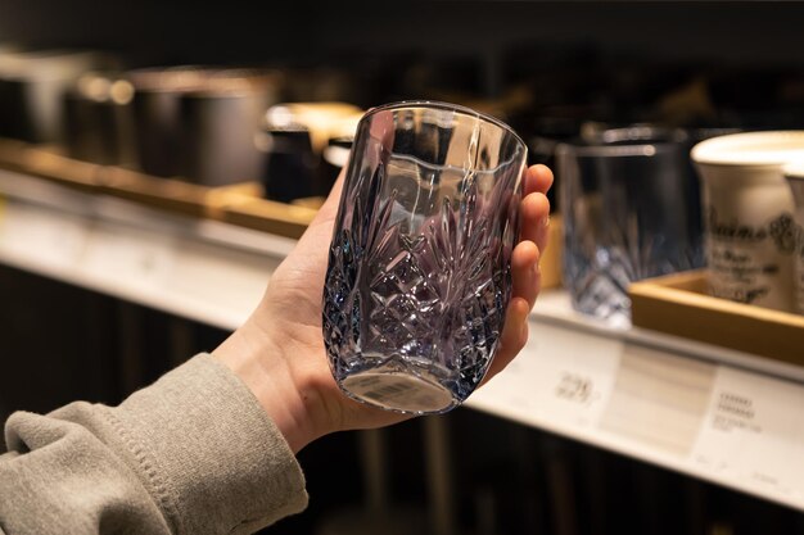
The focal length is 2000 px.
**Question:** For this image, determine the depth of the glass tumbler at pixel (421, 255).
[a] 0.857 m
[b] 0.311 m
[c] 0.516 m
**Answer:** [a]

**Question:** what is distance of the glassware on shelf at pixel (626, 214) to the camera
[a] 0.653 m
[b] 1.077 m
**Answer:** [b]

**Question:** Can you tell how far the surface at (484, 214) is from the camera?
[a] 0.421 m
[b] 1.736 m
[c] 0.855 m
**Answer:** [c]

